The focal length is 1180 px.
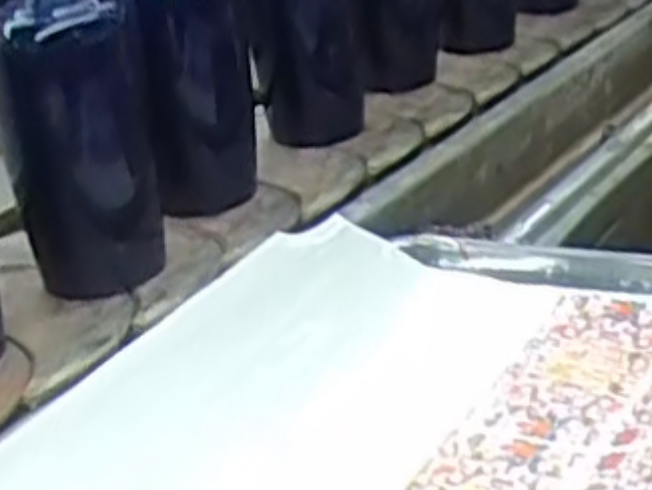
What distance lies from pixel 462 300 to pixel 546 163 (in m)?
0.307

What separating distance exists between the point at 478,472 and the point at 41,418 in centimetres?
22.3

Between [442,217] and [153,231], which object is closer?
[153,231]

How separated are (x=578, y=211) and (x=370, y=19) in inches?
9.94

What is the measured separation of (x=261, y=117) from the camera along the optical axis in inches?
37.06

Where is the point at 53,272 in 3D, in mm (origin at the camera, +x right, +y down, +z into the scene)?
(-163, 16, 733)

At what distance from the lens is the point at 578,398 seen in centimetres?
56.9

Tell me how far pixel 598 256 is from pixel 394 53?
0.379 meters

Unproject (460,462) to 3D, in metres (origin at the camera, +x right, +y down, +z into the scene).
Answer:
(0.061, 0.099, 0.539)

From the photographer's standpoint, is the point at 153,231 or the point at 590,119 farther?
the point at 590,119

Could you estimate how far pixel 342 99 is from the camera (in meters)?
0.950

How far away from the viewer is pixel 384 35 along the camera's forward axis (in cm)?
97.6

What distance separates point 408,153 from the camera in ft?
2.836

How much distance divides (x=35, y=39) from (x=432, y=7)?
45.8 cm

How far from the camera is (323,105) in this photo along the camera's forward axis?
37.02 inches

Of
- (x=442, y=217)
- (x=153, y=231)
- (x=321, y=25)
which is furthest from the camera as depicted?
(x=321, y=25)

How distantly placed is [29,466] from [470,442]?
0.673ft

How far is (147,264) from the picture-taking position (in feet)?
2.439

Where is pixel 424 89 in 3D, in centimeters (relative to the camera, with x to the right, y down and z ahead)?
(8.3, -13.1, 99.1)

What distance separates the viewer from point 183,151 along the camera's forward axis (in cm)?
79.8

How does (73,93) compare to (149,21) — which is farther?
(149,21)

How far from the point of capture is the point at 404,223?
768 millimetres

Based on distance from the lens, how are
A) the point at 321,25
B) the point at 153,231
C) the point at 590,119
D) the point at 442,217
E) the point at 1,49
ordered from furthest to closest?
the point at 590,119
the point at 321,25
the point at 442,217
the point at 153,231
the point at 1,49
